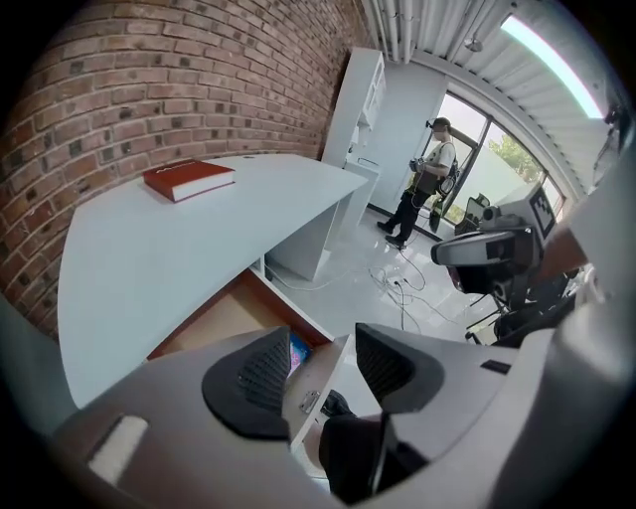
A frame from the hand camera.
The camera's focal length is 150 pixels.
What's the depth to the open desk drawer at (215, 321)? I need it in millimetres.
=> 301
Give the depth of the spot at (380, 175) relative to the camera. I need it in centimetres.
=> 138.5
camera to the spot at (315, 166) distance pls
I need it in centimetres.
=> 77.1
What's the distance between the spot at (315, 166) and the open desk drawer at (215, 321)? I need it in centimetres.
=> 83.0
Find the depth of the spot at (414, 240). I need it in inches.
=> 86.3
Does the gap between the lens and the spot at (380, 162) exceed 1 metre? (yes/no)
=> yes
